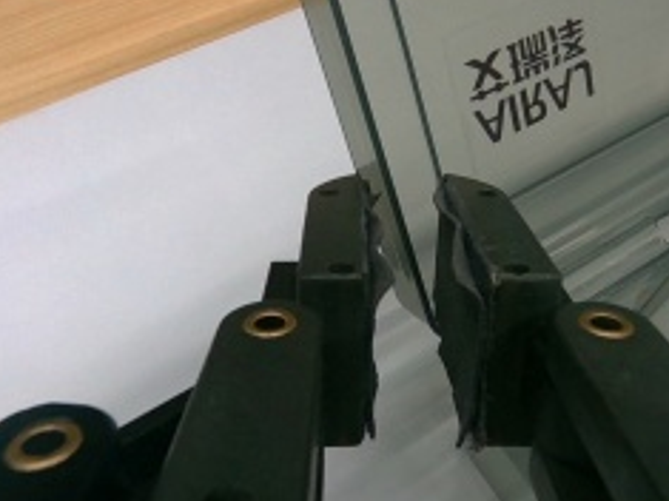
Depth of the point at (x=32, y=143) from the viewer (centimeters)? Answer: 17.4 cm.
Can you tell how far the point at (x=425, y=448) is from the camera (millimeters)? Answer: 127 mm.
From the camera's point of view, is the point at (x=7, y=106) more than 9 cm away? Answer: Yes.
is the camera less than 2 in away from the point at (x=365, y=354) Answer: No.
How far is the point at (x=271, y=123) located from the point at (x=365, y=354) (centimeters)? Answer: 11.0 cm.
